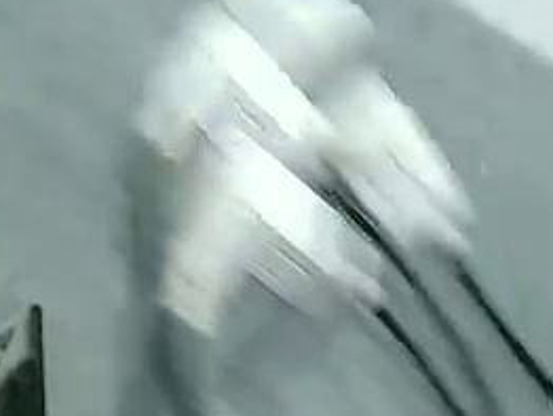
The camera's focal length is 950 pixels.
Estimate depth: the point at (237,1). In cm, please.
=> approximately 37.3 cm
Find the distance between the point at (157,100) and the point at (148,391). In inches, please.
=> approximately 4.3 in
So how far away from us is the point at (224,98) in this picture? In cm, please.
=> approximately 31.8 cm
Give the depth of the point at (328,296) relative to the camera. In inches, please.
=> approximately 12.7 in
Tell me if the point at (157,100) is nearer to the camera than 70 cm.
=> yes
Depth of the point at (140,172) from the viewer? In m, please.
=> approximately 0.294 m
